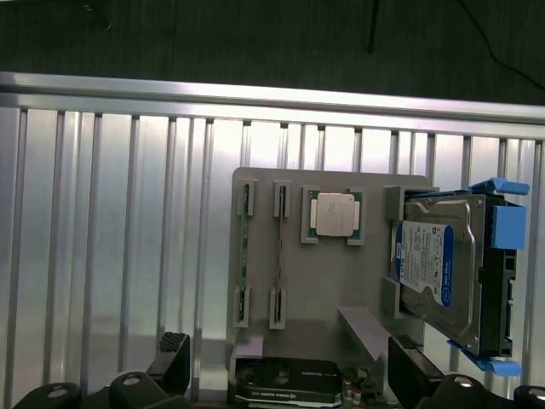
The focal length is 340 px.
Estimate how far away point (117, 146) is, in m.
0.356
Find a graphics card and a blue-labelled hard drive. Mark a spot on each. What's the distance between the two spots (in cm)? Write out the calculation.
Graphics card: pixel (289, 372), depth: about 30.3 cm
Blue-labelled hard drive: pixel (434, 273), depth: about 25.7 cm
Gap across the image: about 14.8 cm
Depth gap = 30.3 - 25.7 = 4.6 cm
Straight-line distance = sqrt(gap across the image^2 + depth gap^2) = sqrt(14.8^2 + 4.6^2) = 15.5 cm
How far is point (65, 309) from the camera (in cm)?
35.6
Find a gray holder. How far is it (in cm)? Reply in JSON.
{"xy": [341, 290], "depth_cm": 35.2}
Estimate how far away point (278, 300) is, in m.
0.338
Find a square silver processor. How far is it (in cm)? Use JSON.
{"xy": [332, 213], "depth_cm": 33.8}
